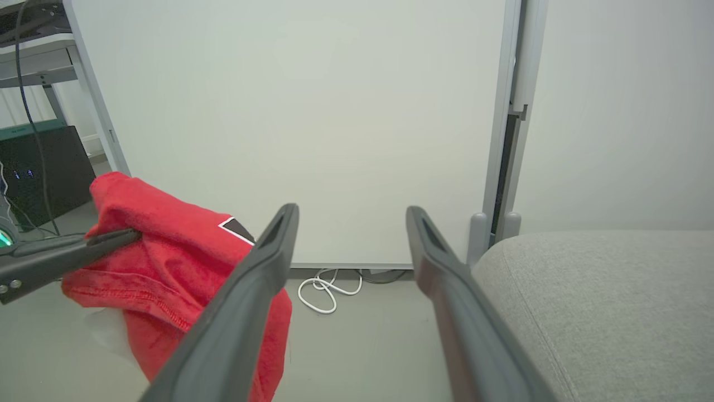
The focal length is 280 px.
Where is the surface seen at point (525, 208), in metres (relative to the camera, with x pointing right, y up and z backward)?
(0.432, -0.020, -0.679)

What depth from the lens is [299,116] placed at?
64.5 cm

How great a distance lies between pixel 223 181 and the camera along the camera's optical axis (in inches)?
29.25

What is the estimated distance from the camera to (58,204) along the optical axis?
1.545m

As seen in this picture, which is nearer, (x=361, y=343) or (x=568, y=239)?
(x=568, y=239)

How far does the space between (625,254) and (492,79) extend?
0.403 m

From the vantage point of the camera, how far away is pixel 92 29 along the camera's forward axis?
0.610 metres

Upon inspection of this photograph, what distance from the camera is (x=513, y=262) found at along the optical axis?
0.372 meters

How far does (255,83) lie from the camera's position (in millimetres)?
624

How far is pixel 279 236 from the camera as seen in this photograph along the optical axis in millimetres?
89

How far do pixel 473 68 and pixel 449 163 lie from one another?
20.9cm

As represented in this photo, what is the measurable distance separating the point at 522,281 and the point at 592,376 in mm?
131

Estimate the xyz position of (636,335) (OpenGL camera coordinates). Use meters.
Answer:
(0.253, -0.121, -0.228)

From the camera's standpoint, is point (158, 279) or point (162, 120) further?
point (162, 120)

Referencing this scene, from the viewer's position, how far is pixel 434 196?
692 millimetres

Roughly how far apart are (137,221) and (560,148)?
757 millimetres

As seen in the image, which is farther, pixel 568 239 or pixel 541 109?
pixel 541 109

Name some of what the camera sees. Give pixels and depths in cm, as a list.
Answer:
- held clothing [167,263]: 18.2 cm
- seat [602,301]: 26.8 cm
